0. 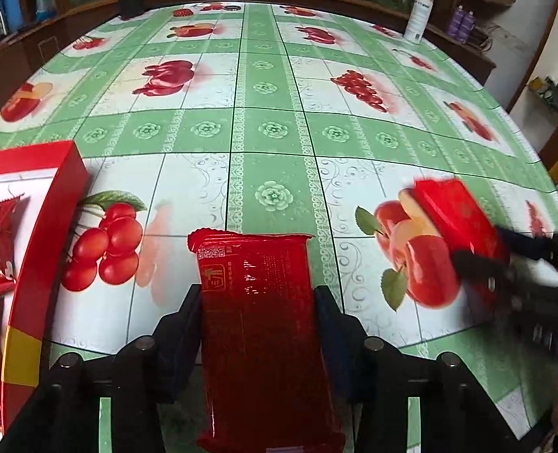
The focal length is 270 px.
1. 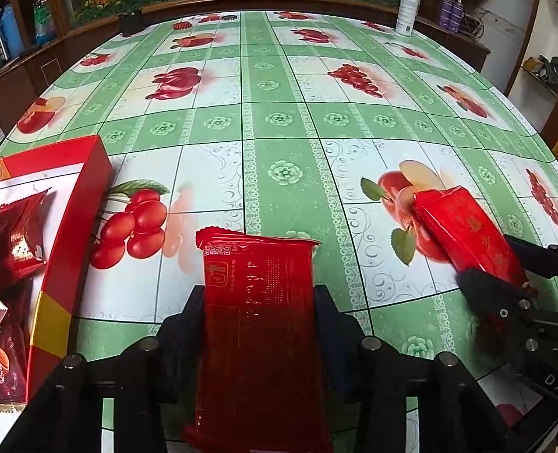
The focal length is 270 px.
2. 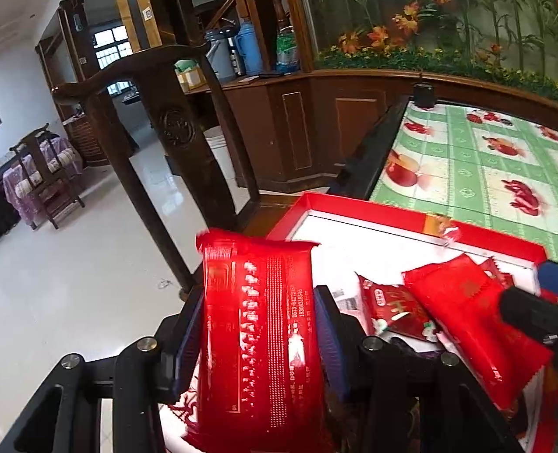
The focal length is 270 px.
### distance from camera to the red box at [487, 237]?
19 cm.

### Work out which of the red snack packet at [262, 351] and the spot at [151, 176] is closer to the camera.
The red snack packet at [262, 351].

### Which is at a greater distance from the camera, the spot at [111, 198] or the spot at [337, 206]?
The spot at [111, 198].

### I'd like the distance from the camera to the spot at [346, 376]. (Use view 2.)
7 cm.

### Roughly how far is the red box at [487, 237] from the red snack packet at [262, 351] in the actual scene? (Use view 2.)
22 cm.

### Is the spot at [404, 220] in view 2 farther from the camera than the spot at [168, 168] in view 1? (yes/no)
Yes.

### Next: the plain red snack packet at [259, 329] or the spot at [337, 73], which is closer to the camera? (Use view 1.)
The plain red snack packet at [259, 329].

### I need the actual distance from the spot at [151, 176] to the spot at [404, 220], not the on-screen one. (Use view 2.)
268 cm.

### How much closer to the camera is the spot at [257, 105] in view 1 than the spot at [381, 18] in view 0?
76 cm.

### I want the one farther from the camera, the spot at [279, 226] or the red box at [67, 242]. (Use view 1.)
The spot at [279, 226].

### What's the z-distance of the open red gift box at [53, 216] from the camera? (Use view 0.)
10 cm.

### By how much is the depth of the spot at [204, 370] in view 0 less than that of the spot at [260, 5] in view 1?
84 cm.

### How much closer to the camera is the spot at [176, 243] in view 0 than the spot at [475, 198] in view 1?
4 cm.

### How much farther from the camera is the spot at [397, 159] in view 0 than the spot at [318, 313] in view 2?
10 cm.

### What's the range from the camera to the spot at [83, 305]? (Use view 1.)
12 cm.

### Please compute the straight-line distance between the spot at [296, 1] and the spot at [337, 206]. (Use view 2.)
141 cm.

